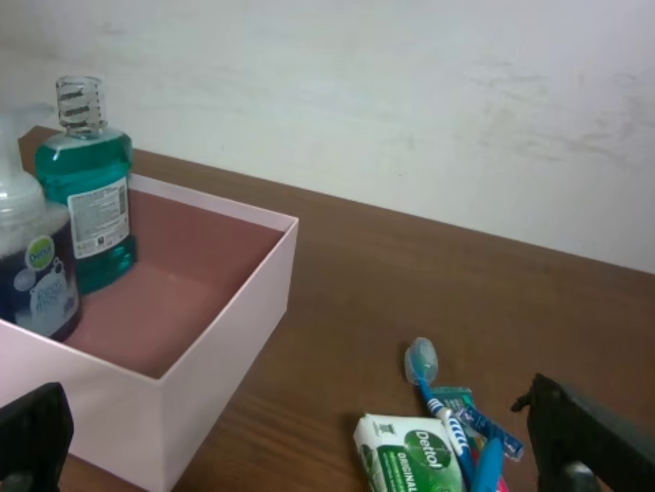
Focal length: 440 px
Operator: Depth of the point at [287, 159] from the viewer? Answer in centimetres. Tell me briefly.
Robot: 63.6 centimeters or so.
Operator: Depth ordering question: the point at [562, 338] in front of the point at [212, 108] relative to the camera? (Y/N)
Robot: Y.
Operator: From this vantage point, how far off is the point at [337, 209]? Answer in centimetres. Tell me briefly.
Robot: Roughly 60.3 centimeters.
